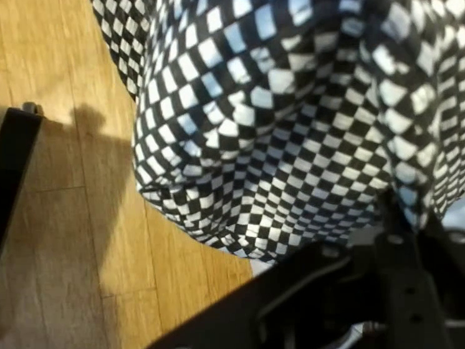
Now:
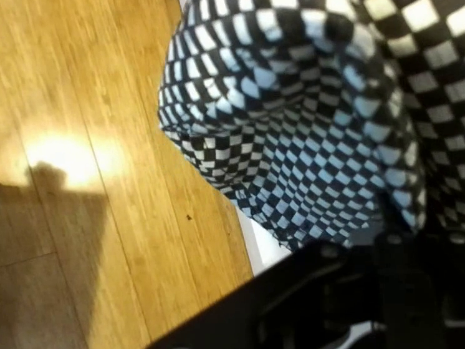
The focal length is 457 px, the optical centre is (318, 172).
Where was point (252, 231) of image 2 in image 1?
hidden
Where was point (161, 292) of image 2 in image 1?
[171, 239]
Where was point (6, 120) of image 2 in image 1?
[61, 65]
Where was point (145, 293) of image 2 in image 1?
[156, 237]
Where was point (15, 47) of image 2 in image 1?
[80, 4]
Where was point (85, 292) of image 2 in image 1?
[104, 227]
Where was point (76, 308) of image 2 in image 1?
[94, 240]
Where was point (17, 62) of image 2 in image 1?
[78, 17]
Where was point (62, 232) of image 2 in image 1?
[93, 170]
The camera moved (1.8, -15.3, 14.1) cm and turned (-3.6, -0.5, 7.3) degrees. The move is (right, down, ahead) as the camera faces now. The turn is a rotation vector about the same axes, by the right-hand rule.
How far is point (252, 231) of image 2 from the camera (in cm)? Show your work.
Same point in image 1: hidden, so can't triangulate
Depth ≈ 111.8 cm
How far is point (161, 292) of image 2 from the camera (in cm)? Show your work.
Same point in image 1: (171, 239)
Lens distortion: small
Without the rotation = (171, 239) rotated by (3.6, 0.5, -7.3) degrees = (184, 227)
Disparity in y = 227 − 292 = -65 px
Pixels from centre = 227 − 172 = 55 px
Depth = (focal length × move down − pixels from centre × move ahead) ÷ disparity = (457 × (-15.3) − 55 × 14.1) ÷ (-65) = (-6992.1 − 775.5) ÷ (-65) = -7767.6 ÷ (-65) = 119.5 cm
